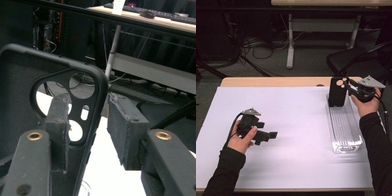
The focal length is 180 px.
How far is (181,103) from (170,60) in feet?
1.401

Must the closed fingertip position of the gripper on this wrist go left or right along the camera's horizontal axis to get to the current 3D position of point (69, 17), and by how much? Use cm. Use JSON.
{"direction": "left", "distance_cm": 28.7}

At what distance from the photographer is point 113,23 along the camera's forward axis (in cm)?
89.3

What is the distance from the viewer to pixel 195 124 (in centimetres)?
79.9

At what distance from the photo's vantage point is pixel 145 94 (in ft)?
6.067

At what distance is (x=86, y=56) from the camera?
1889mm

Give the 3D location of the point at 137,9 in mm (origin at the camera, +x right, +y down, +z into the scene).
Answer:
(257, -587, 1214)

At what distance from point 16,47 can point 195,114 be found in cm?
50.9

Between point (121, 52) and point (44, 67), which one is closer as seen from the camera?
point (44, 67)

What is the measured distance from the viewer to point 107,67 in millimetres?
1589

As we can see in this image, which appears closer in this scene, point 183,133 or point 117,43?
point 183,133

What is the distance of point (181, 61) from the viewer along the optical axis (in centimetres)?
174.7

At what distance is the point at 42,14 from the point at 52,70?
182.0cm

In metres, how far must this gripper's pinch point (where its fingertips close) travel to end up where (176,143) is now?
0.056

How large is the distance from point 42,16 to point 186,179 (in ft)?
6.252

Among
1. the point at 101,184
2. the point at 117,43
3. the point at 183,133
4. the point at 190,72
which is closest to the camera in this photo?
the point at 101,184

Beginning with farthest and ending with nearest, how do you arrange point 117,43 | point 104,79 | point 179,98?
1. point 179,98
2. point 117,43
3. point 104,79

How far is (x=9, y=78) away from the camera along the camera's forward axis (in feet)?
0.401

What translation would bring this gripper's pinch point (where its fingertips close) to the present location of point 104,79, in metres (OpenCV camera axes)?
(0.010, -0.019, -0.010)

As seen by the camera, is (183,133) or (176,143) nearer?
(176,143)

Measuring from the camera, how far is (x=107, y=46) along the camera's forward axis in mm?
1717

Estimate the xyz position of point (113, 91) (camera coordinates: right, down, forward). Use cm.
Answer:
(14.1, -6.8, 178.0)

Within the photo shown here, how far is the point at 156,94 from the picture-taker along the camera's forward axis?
188.9 cm

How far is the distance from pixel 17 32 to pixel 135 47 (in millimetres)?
1018

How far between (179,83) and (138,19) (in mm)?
789

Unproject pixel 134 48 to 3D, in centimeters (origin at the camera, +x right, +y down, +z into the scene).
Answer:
(31.4, -43.7, 162.3)

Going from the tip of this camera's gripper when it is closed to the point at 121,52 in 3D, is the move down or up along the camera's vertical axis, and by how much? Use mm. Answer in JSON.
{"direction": "up", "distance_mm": 409}
